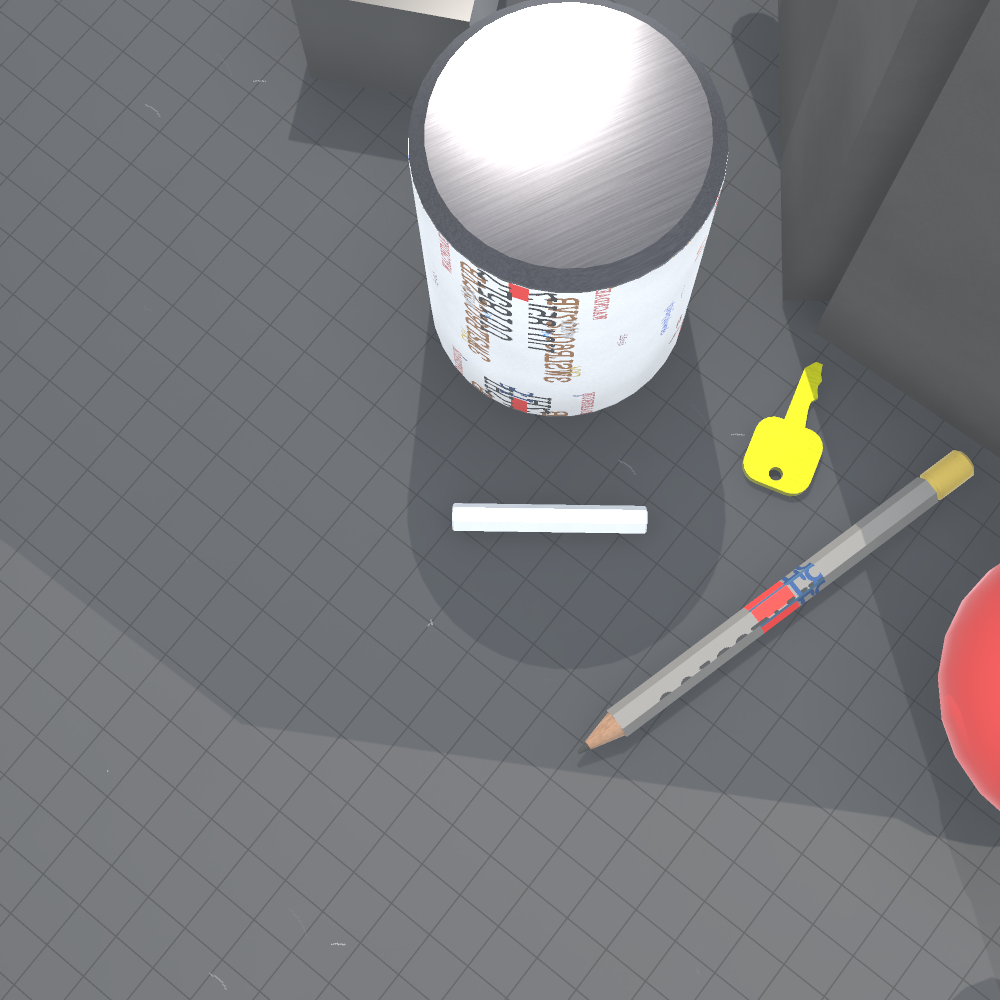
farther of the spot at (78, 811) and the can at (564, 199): The spot at (78, 811).
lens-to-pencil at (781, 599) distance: 453 millimetres.
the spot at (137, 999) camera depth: 439 millimetres.
